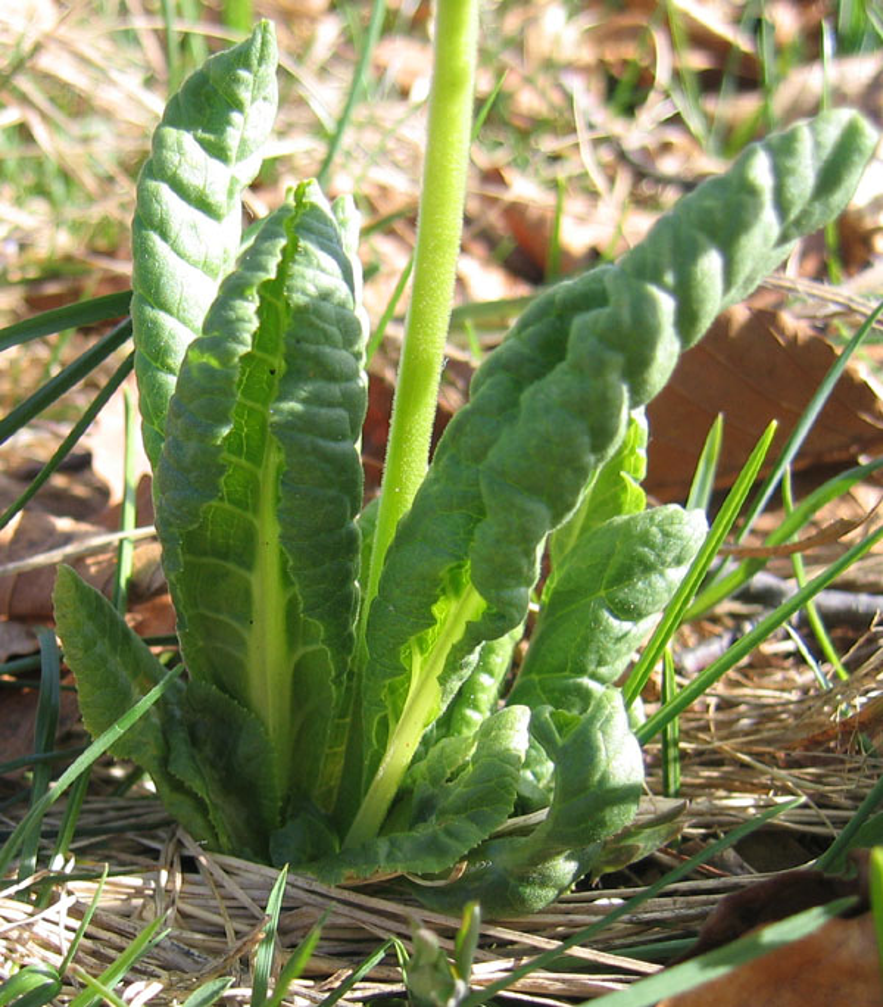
What's the 3D distance the young leaf at [570, 423] to the fallen leaf at [774, 903]? (Unit: mm)
Answer:
approx. 60 mm
What's the 3D distance pixel [233, 65] to the primrose rosette at [459, 554]? (Unit: mm)
Answer:
approx. 69 mm
What's the 3D distance the green grass blade at [696, 569] to pixel [6, 814]? (Unit: mm)
Answer:
approx. 100 mm
What's the 3D distance pixel [729, 346] to pixel [308, 708]? (Unit: mm)
Answer:
approx. 114 mm
In this picture, how far from the camera is the primrose rosette? (Unit: mm)
Answer:
approx. 199 mm
What's the camera's distance to the young leaf at [570, 423]? (Unit: mm)
Answer:
approx. 181 mm
please estimate depth for the fallen leaf at [774, 903]
(Unit: mm)
Answer:
approx. 197 mm
What is the depth value of the green grass blade at [696, 569]? (Unit: mm)
Answer:
approx. 232 mm
